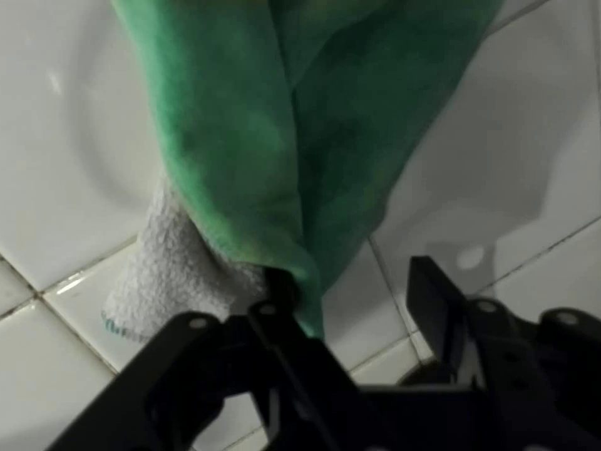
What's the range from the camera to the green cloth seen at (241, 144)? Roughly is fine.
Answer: approximately 13 centimetres
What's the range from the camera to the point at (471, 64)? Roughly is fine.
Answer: approximately 17 centimetres
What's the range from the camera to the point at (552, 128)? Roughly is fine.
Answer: approximately 19 centimetres
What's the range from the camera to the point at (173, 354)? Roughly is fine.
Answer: approximately 10 centimetres
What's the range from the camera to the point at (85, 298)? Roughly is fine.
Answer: approximately 15 centimetres
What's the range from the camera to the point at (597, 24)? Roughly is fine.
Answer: approximately 18 centimetres
